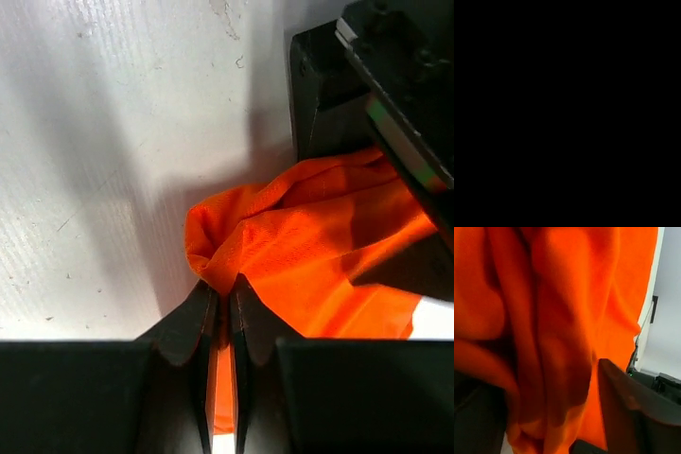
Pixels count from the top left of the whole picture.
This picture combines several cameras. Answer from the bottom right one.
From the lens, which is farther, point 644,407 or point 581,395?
point 581,395

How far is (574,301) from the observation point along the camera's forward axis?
103 millimetres

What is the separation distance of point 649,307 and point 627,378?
2.241 ft

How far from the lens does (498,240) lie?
0.10m

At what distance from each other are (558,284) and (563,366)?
0.112ft

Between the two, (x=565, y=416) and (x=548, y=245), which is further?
(x=565, y=416)

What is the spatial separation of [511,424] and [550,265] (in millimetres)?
76

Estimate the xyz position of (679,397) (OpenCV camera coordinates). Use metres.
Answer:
(0.225, 0.114, 0.557)

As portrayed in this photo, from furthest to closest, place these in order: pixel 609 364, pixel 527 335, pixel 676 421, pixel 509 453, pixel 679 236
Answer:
pixel 679 236
pixel 509 453
pixel 609 364
pixel 527 335
pixel 676 421

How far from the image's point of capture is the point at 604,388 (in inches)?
4.80

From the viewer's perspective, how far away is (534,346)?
0.362ft

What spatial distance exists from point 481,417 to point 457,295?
0.140ft

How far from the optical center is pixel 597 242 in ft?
0.36

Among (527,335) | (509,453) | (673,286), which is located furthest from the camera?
(673,286)

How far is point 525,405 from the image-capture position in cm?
12.1

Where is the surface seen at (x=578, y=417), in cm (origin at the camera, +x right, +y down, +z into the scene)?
(0.5, 3.6, 13.0)

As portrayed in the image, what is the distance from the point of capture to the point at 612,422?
4.15 inches

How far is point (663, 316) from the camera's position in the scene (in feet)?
2.76

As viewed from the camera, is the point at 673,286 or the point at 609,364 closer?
the point at 609,364

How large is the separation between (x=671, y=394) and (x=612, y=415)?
507mm

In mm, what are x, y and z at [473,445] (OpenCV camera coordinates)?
(-30, 34, 89)

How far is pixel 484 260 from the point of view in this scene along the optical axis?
95 mm
